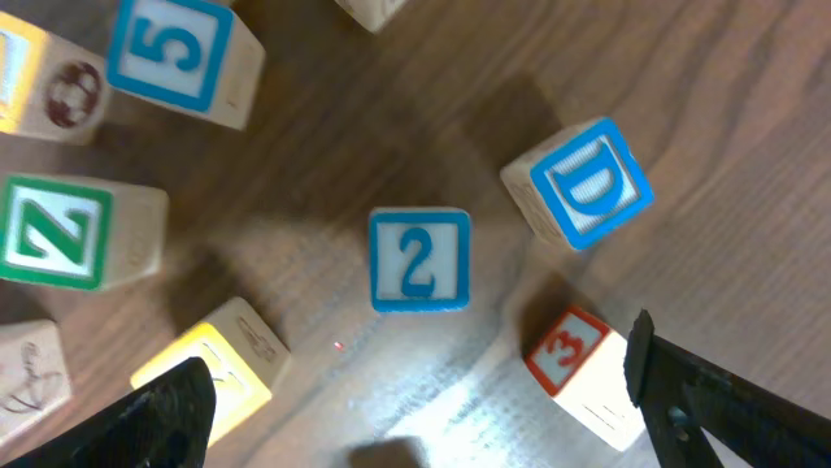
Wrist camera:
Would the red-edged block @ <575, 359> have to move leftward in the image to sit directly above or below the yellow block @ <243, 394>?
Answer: yes
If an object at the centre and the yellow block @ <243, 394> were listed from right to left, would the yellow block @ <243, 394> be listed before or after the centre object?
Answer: after
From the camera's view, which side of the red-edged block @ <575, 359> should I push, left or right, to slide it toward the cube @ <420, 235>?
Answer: right
